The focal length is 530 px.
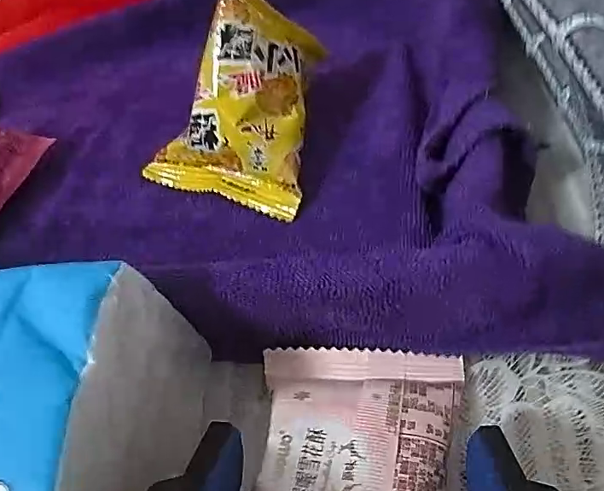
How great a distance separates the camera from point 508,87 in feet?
0.664

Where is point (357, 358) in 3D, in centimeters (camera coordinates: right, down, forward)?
(1.4, 2.9, 13.2)

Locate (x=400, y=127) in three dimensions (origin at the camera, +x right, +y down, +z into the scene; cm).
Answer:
(3.6, -4.4, 18.9)

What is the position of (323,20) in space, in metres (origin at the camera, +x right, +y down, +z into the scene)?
(0.009, -0.117, 0.256)

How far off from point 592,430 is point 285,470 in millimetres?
79

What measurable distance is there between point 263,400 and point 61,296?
2.56 inches

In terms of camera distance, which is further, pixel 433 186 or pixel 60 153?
pixel 60 153

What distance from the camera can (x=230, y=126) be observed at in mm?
179

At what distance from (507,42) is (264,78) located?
119 mm

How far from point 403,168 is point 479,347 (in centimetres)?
7.0

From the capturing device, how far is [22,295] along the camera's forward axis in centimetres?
11.0

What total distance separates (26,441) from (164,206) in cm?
12.7

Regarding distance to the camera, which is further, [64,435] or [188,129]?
[188,129]

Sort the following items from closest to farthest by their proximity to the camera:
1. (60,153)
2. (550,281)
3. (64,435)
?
(64,435), (550,281), (60,153)

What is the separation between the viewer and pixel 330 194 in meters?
0.183

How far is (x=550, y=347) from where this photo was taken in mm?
128

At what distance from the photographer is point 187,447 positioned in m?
0.132

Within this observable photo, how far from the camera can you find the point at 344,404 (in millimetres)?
119

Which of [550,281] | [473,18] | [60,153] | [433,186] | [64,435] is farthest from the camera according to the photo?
[60,153]

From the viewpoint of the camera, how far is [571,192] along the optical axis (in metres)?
0.165

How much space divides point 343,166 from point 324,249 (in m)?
0.038

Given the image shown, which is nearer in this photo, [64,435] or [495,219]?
[64,435]

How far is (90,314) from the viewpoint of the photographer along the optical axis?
0.105 m
